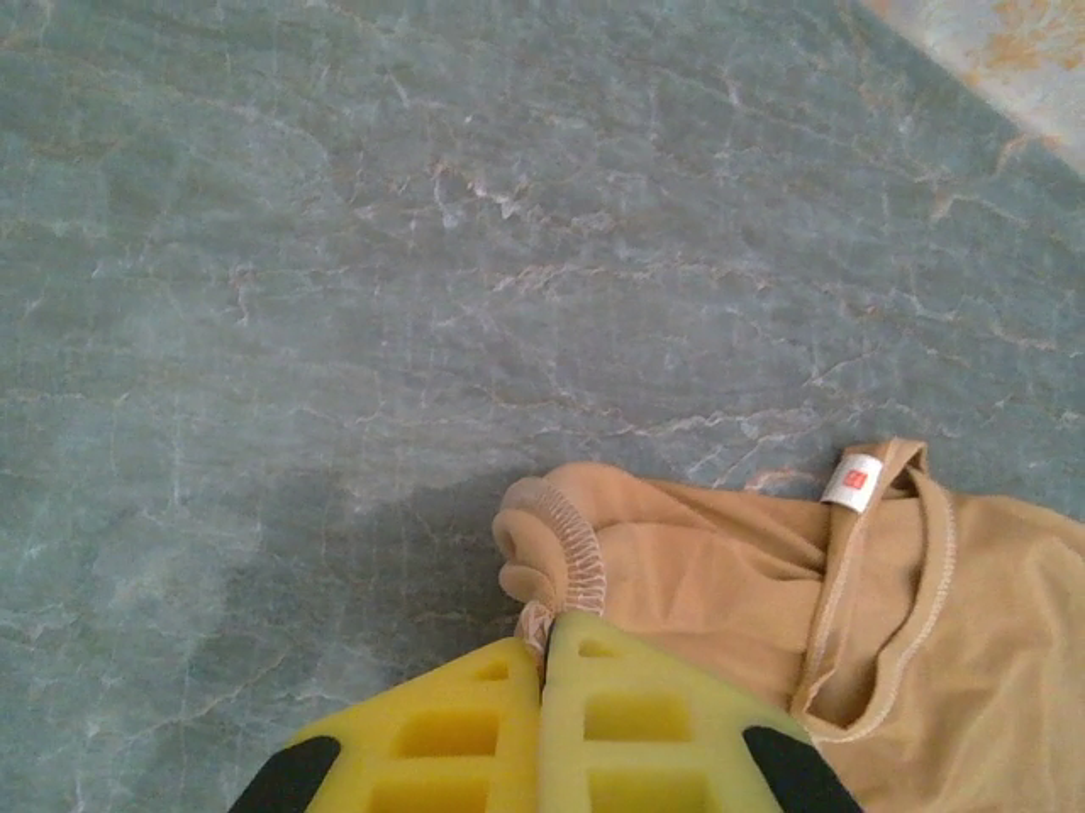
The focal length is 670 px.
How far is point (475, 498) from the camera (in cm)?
25.6
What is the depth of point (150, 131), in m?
0.235
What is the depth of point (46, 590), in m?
0.208
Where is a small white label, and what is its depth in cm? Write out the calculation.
Location: (853, 480)
Opposite edges: (834, 473), (873, 488)
Span in the image = sqrt((873 - 834)^2 + (488 - 473)^2) = 42 px
True span: about 1.7 cm
Depth = focal length * true span / span in the image = 670 * 1.7 / 42 = 27.1 cm
